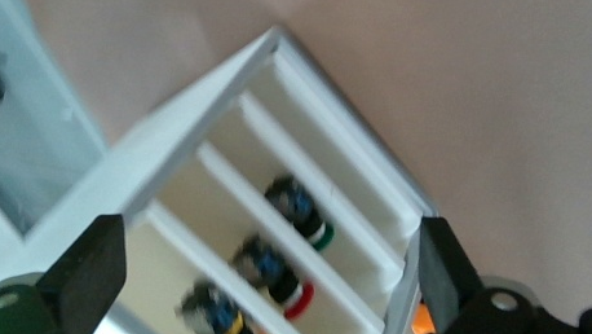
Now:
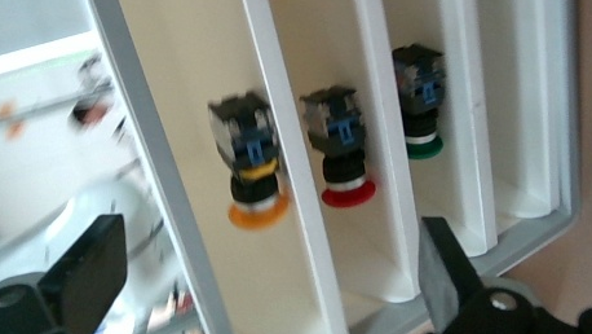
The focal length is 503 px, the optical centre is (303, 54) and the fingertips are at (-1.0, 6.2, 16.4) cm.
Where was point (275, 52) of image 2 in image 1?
[201, 245]
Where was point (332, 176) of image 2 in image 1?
[281, 298]
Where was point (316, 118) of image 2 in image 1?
[246, 269]
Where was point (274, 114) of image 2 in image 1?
[222, 283]
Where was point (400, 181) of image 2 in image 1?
[324, 271]
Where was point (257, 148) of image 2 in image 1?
[224, 313]
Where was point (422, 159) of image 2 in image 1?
[327, 246]
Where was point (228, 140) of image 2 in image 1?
[203, 322]
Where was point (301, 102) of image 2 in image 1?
[232, 265]
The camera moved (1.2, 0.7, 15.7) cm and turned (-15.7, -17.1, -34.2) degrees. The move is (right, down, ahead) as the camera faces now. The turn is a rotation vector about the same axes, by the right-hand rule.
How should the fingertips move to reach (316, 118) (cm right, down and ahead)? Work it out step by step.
Same point in image 1: (246, 269)
Lens distortion: small, but the shift is too small to rely on once the turn is undone
Estimated depth: about 34.4 cm
Right of the camera = (x - centre x) * depth / focal length = (316 - 303) * 34.4 / 503 = 0.9 cm
Down from the camera = (y - centre y) * depth / focal length = (118 - 54) * 34.4 / 503 = 4.4 cm
Offset = (right, down, depth) - fingertips = (0.9, 4.4, 34.4) - (-1.0, 6.2, 16.4) = (1.9, -1.8, 18.0) cm
Would closing now pinch that exact spot? no
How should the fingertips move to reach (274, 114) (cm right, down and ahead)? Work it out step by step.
Same point in image 1: (222, 283)
Lens distortion: small
Corrected for the turn = (222, 283) rotated by (15.7, 17.1, 34.2) degrees = (300, 100)
Disparity in x = 300 - 274 = 26 px
Pixels from centre = 300 - 303 = -3 px
Depth = (focal length * move right - pixels from centre * move ahead) / disparity = (503 * 1.2 - (-3) * 15.7) / 26 = (603.6 - (-47.1)) / 26 = 650.7 / 26 = 25.0 cm
Right of the camera = (x - centre x) * depth / focal length = (274 - 303) * 25.0 / 503 = -1.4 cm
Down from the camera = (y - centre y) * depth / focal length = (114 - 54) * 25.0 / 503 = 3.0 cm
Offset = (right, down, depth) - fingertips = (-1.4, 3.0, 25.0) - (-1.0, 6.2, 16.4) = (-0.4, -3.2, 8.6) cm
Would closing now pinch that exact spot? no
